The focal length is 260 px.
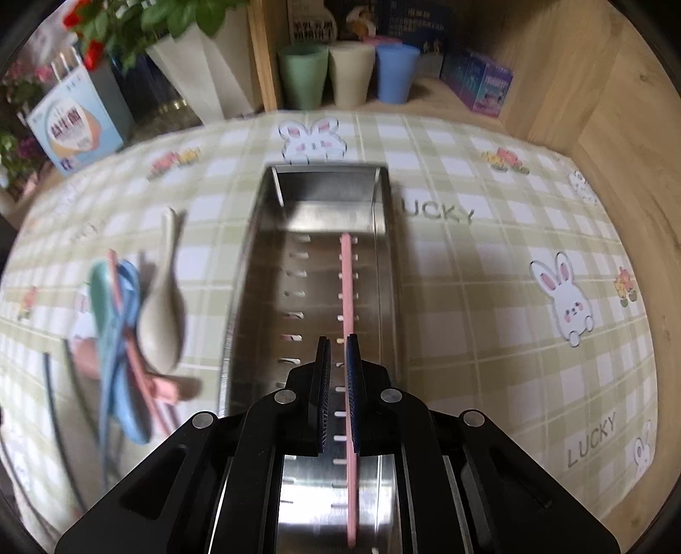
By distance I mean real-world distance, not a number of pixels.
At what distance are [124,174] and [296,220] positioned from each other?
0.995 ft

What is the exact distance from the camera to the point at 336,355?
16.8cm

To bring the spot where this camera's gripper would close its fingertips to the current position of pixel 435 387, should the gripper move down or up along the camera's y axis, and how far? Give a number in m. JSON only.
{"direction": "down", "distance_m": 0.032}

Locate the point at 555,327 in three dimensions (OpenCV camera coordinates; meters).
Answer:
(0.193, 0.039, 0.170)

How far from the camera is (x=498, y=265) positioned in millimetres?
197

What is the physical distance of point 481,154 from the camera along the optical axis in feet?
0.89

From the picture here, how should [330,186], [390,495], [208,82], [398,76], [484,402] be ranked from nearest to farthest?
[390,495], [484,402], [330,186], [208,82], [398,76]

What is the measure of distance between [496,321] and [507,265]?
0.188 feet

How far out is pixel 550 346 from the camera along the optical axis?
0.16 metres

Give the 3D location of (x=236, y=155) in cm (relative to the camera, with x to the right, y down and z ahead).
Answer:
(-11.3, -14.5, 26.0)

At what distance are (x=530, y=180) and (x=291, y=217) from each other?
0.30 metres

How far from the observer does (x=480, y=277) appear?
19.1 cm

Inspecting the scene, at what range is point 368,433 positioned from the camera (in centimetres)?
6.7

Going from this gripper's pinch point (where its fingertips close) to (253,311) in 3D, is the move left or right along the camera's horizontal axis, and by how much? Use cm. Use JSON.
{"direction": "left", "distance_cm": 5.2}

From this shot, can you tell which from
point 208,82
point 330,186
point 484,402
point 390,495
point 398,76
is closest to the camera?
point 390,495

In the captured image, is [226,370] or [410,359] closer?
[226,370]

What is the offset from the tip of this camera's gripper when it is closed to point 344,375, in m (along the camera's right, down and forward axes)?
(0.004, 0.022, 0.033)

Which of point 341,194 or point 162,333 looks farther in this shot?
point 341,194

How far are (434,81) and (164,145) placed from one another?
1.837 ft

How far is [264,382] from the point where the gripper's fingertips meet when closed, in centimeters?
6.1

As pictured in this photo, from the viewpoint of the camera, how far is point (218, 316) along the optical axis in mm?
177

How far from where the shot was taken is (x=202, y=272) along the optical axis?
19.3 cm

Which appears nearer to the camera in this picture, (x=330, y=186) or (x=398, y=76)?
(x=330, y=186)

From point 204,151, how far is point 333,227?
208 millimetres

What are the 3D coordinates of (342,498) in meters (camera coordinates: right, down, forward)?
(0.004, 0.132, 0.123)

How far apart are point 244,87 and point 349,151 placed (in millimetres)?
206

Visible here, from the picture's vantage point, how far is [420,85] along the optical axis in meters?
0.42
